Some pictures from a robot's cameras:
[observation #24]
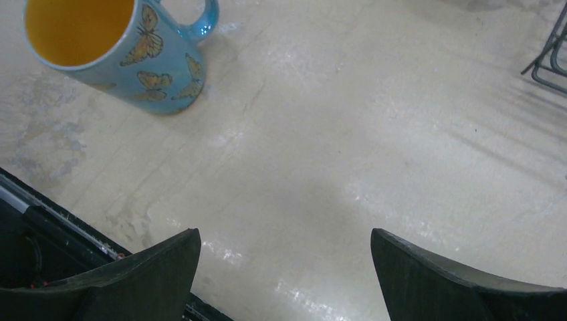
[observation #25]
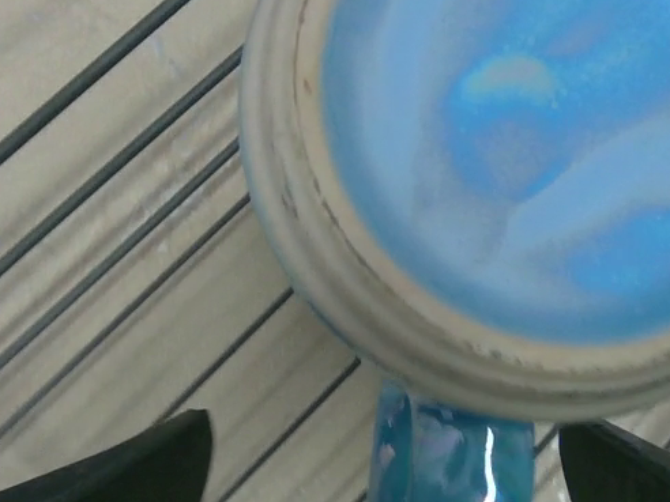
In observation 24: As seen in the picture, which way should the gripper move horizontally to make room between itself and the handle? right
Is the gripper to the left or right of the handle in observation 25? left
